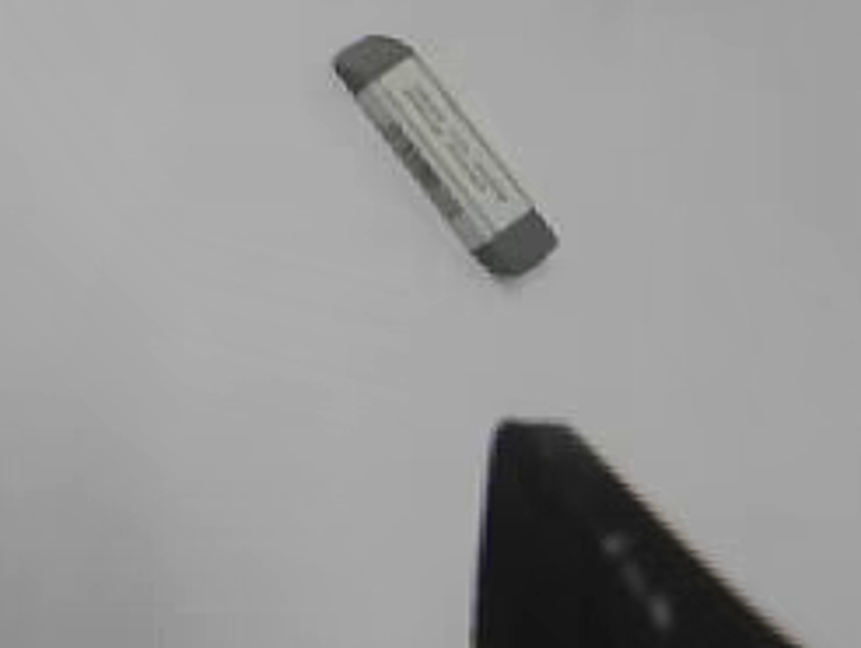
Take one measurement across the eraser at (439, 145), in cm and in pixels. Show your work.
Physical size ≈ 6.4 cm
Endpoints: (361, 42), (533, 268)
Size in pixels = sqrt((533 - 361)^2 + (268 - 42)^2) = 284 px
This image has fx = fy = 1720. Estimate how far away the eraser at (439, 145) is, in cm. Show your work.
Distance = focal length * physical size / size in pixels = 1720 * 6.4 / 284 = 38.8 cm
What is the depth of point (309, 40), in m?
0.401
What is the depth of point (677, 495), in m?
0.381
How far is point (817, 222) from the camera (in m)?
0.417
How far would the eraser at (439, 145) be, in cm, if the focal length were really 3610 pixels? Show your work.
Distance = focal length * physical size / size in pixels = 3610 * 6.4 / 284 = 81.4 cm
